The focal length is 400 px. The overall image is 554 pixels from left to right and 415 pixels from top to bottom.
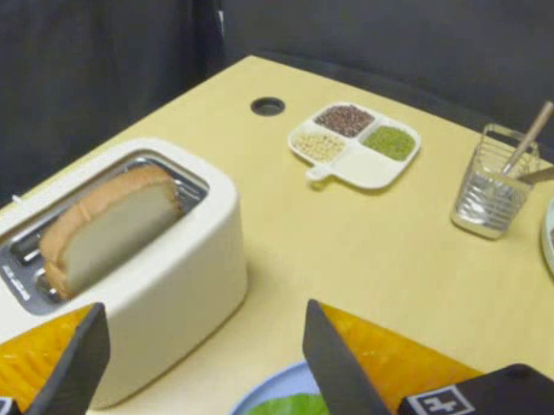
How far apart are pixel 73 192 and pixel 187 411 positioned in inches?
9.45

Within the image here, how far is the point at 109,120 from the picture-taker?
77.2cm

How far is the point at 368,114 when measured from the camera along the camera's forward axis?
23.15 inches

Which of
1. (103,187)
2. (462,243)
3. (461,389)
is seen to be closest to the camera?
(461,389)

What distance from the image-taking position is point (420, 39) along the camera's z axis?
62.6 cm

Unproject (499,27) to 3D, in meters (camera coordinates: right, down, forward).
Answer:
(0.392, -0.324, 0.526)

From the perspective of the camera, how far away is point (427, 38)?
2.020 ft

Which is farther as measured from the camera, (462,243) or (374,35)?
(374,35)

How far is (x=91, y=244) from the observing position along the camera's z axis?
0.619ft

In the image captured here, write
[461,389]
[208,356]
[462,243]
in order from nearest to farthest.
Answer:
1. [461,389]
2. [208,356]
3. [462,243]

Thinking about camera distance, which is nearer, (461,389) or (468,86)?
(461,389)

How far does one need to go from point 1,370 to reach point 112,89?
2.561 feet

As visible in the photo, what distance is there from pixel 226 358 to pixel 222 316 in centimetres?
4.8

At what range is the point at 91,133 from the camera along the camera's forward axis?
2.485 feet

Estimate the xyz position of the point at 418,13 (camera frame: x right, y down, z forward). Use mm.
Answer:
(265, -376, 590)

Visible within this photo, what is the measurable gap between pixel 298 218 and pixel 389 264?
0.123 metres

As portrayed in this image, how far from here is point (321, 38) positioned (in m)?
0.719

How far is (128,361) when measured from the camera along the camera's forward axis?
255 millimetres

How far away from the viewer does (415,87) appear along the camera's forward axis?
2.300ft

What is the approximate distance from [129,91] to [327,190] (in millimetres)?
527

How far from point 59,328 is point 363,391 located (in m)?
0.099

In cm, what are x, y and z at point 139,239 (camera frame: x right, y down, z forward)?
(-8.0, 2.3, 22.4)

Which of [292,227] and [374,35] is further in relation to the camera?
[374,35]
